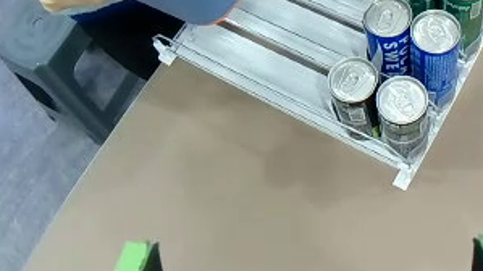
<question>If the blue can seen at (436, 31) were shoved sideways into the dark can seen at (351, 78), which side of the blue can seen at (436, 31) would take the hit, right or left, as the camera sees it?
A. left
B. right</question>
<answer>A.</answer>
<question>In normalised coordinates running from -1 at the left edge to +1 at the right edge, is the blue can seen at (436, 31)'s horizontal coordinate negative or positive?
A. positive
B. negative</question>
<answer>A.</answer>
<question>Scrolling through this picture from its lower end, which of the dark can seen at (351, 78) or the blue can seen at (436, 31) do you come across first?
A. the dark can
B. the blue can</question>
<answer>A.</answer>
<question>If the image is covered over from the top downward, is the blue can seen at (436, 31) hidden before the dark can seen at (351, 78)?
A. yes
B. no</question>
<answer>A.</answer>
